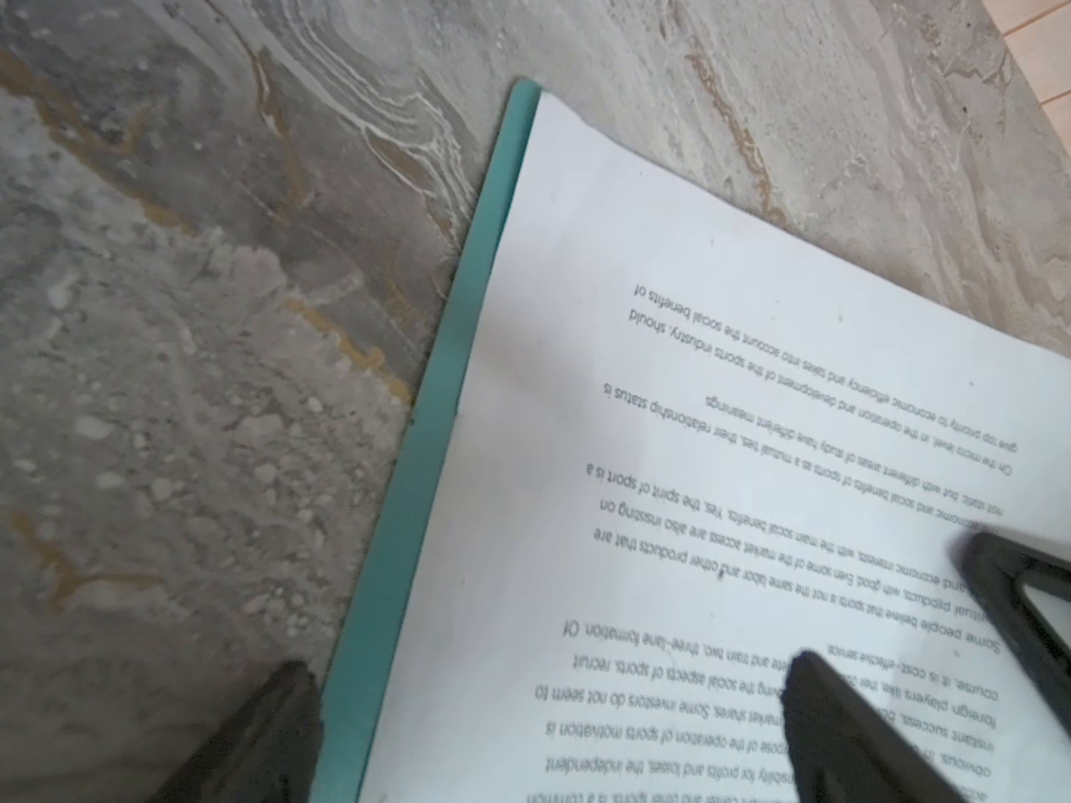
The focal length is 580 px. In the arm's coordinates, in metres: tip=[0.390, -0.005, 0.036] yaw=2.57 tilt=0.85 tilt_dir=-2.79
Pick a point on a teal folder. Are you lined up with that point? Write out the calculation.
Teal folder: pixel (361, 667)
Going straight down, the gripper lands at: (467, 653)
Error right in the image ~ -0.021 m
Error up in the image ~ 0.001 m
Image right, in the arm's axes = (cos(yaw), sin(yaw)) = (cos(2.57), sin(2.57)) = (-0.841, 0.541)
Image up, in the arm's axes = (-sin(yaw), cos(yaw)) = (-0.541, -0.841)
Move = error right * image right + error up * image up = -0.021 * (-0.841, 0.541) + 0.001 * (-0.541, -0.841) = (0.017, -0.012) m
Goal = tip + move = (0.390, -0.005) + (0.017, -0.012) = (0.407, -0.017) m
Distance to move = sqrt(0.017**2 + (-0.012)**2) = 0.021 m
Lined up (within 0.02 m)? 0.021 >= 0.02, so no
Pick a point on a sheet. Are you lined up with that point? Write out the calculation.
Sheet: pixel (741, 433)
Going straight down, the gripper lands at: (467, 653)
Error right in the image ~ 0.084 m
Error up in the image ~ 0.042 m
Image right, in the arm's axes = (cos(yaw), sin(yaw)) = (cos(2.57), sin(2.57)) = (-0.841, 0.541)
Image up, in the arm's axes = (-sin(yaw), cos(yaw)) = (-0.541, -0.841)
Move = error right * image right + error up * image up = 0.084 * (-0.841, 0.541) + 0.042 * (-0.541, -0.841) = (-0.093, 0.010) m
Goal = tip + move = (0.390, -0.005) + (-0.093, 0.010) = (0.297, 0.005) m
Distance to move = sqrt((-0.093)**2 + 0.010**2) = 0.094 m
Lined up (within 0.02 m)? 0.094 >= 0.02, so no
